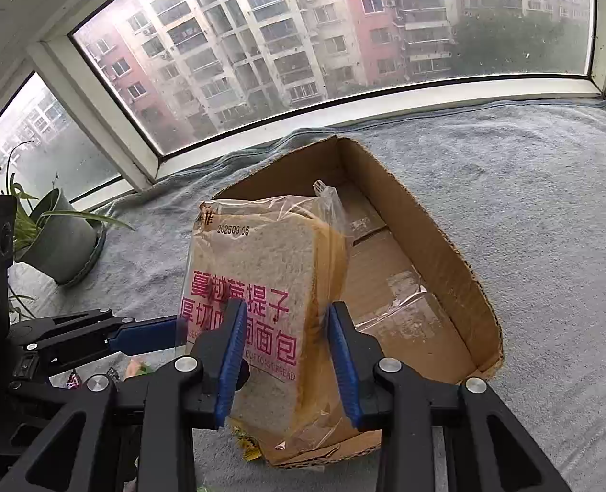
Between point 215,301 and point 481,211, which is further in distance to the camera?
point 481,211

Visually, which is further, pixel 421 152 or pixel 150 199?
pixel 150 199

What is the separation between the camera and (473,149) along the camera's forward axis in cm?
30.6

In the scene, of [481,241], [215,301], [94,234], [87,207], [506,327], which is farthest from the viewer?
[87,207]

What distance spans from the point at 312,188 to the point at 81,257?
391 millimetres

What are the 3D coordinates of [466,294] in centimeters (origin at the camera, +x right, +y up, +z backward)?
(11.7, -3.5, -18.4)

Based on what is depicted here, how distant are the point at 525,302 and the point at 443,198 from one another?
5.45 inches

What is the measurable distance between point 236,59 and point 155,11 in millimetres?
136

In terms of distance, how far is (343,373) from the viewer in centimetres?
8.6

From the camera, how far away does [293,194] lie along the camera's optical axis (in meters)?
0.320

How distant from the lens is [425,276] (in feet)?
0.780

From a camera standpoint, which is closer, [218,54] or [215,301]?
[215,301]

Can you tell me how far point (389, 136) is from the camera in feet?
1.178

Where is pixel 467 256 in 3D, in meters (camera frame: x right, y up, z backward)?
(0.154, -0.011, -0.244)

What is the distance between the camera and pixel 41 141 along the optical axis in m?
0.379

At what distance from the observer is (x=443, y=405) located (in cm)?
6.7

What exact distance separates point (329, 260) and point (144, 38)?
401 millimetres

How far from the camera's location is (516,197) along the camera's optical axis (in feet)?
0.838

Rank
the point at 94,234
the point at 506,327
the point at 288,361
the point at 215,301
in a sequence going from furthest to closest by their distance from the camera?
the point at 94,234, the point at 506,327, the point at 215,301, the point at 288,361

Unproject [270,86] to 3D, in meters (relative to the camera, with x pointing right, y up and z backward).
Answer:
(-0.043, 0.227, -0.374)

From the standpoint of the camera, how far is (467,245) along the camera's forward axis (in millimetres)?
249

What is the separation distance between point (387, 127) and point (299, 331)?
342 millimetres

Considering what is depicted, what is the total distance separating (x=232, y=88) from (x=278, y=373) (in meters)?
0.390
